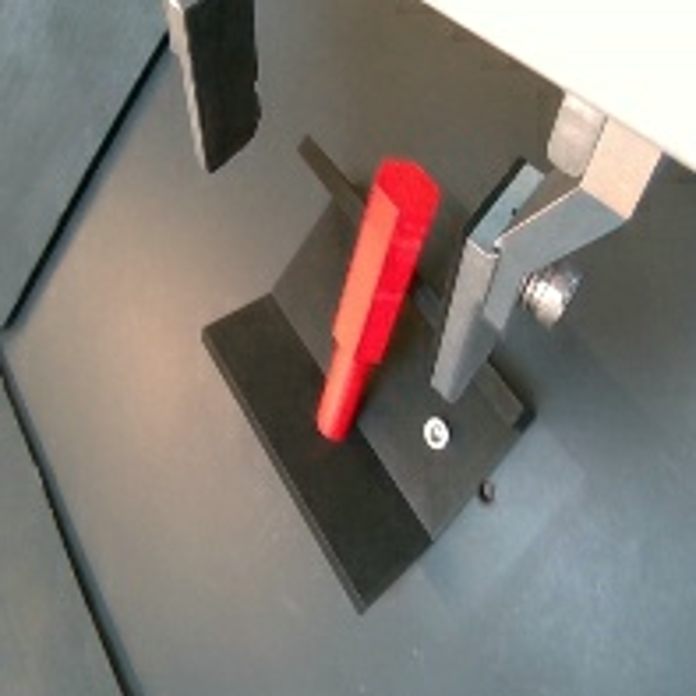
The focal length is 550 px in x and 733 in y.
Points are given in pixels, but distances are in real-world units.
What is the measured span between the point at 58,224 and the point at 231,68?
0.263 metres

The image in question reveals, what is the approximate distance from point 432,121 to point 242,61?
13.0 cm

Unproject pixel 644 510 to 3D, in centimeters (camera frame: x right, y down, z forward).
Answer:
(11.0, 4.6, 21.4)

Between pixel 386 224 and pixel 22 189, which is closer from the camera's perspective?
pixel 386 224

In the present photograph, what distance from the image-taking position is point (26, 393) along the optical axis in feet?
1.163

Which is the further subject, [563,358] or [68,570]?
[68,570]

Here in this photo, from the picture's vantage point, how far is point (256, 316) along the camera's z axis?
10.54 inches

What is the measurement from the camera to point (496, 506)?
0.233 metres

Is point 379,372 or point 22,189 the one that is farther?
point 22,189

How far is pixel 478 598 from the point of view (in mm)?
233

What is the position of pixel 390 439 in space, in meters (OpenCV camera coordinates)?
(0.018, 0.031, 0.246)

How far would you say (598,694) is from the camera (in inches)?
8.39

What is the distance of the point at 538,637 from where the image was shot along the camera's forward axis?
0.223m

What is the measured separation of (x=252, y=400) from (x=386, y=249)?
0.093m

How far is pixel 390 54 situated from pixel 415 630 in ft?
0.665

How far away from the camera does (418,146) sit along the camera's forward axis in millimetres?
263

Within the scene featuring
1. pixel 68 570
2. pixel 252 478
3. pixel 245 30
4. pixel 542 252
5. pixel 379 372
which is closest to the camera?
pixel 542 252

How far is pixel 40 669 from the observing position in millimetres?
285

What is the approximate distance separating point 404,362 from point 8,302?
279 mm

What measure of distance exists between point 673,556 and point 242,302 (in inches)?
8.19

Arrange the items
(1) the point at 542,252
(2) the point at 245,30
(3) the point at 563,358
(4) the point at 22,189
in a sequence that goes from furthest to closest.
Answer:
1. (4) the point at 22,189
2. (3) the point at 563,358
3. (2) the point at 245,30
4. (1) the point at 542,252

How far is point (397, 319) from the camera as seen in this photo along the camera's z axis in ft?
0.823

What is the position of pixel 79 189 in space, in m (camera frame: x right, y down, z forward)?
(-0.178, -0.079, 0.351)
